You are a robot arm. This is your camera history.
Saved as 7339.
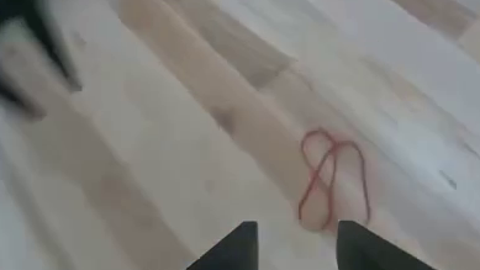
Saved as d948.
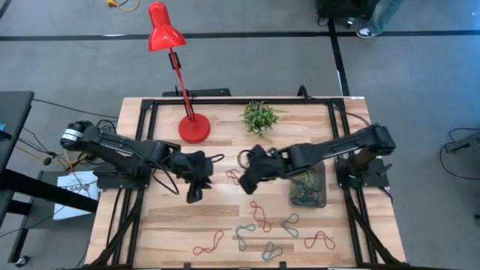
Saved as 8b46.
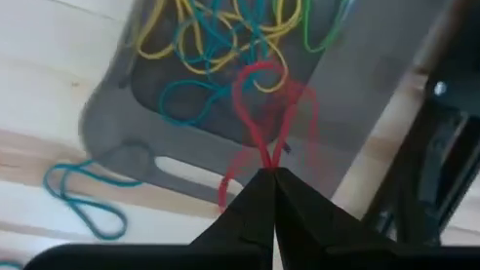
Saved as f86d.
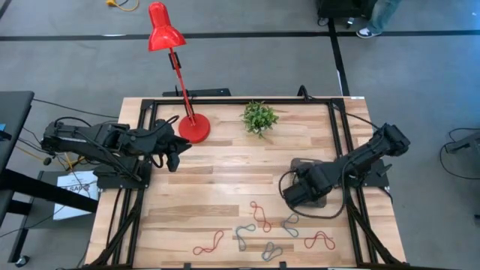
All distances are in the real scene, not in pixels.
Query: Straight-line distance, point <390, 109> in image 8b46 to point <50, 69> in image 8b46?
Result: 26.1 centimeters
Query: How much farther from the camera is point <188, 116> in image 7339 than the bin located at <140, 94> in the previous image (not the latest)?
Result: 13.5 centimeters
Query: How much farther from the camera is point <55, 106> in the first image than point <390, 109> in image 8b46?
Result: 14.6 centimeters
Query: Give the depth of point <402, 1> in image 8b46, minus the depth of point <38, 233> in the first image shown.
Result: -13.7 centimeters
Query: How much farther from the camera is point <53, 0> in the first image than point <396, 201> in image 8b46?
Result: 18.9 centimeters
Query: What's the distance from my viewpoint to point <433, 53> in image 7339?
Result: 30.9 centimeters
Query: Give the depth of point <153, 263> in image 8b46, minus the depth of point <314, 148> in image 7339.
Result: -27.8 centimeters
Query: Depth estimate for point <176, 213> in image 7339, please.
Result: 33.3 centimeters
